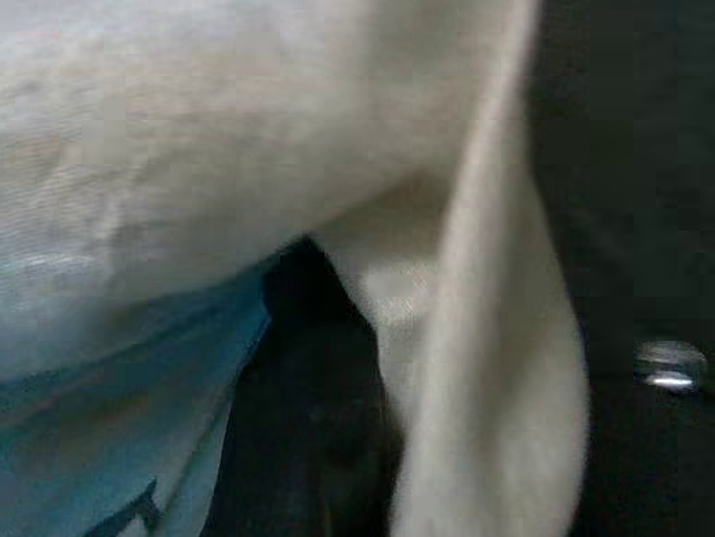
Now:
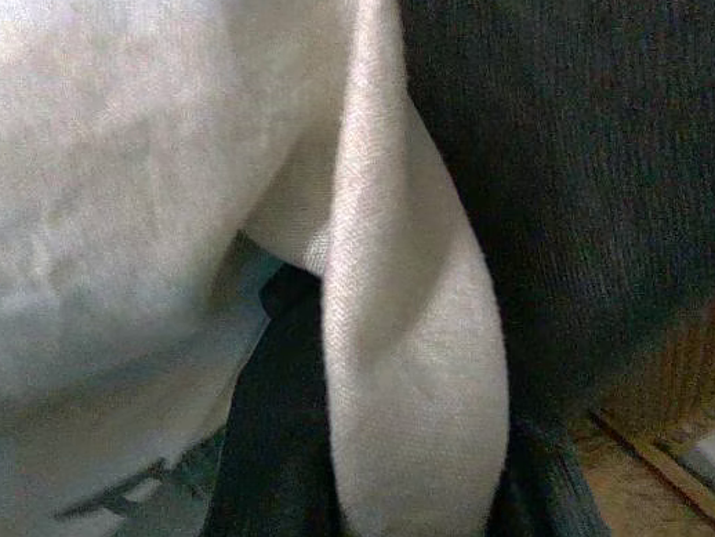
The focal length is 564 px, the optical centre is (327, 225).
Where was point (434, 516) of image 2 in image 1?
out of view
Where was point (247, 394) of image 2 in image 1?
on the gripper
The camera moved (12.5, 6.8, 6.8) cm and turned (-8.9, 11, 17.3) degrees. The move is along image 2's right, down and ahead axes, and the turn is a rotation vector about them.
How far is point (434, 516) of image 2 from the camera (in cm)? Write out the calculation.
Same point in image 1: out of view, so can't triangulate
Depth ≈ 5.8 cm
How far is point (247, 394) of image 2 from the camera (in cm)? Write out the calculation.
Same point in image 1: it moves with the camera, so can't triangulate
Depth ≈ 6.3 cm
